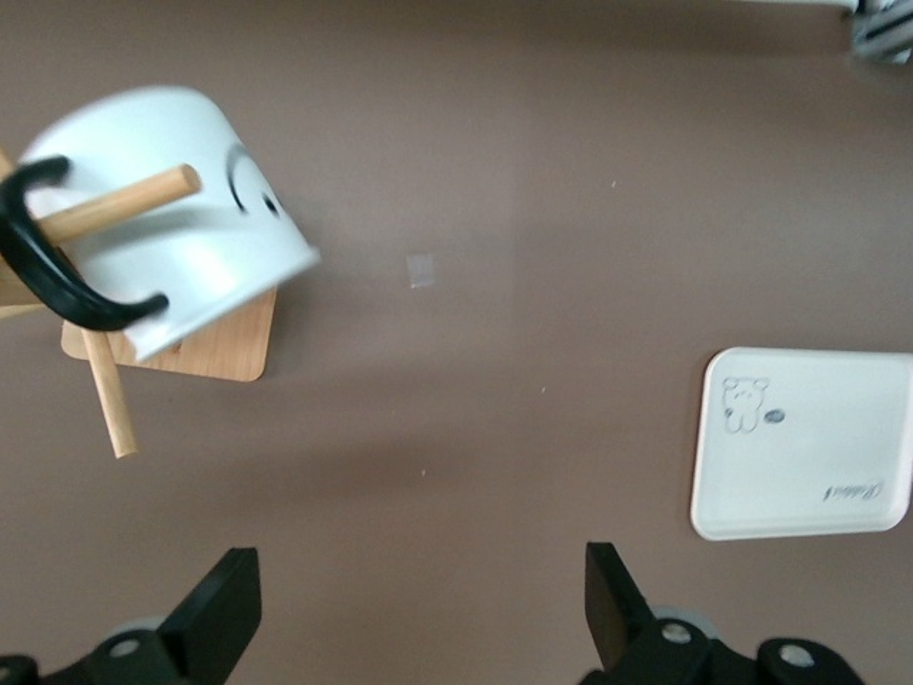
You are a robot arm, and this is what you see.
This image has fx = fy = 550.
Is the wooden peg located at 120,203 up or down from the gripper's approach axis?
up

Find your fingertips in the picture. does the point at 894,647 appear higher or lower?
lower

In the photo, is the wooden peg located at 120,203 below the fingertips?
no

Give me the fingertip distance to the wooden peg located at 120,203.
14.6 centimeters

